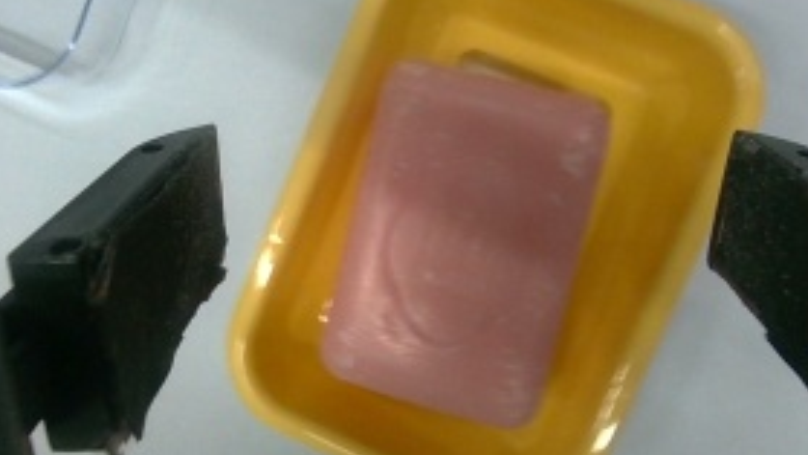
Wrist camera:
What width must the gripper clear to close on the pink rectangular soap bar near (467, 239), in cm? 5.1 cm
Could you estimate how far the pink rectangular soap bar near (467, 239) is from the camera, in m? 0.138 m
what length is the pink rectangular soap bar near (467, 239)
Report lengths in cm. 7.7 cm
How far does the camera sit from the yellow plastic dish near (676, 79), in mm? 153 mm
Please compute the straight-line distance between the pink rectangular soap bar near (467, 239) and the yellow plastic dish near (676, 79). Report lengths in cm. 6.6 cm
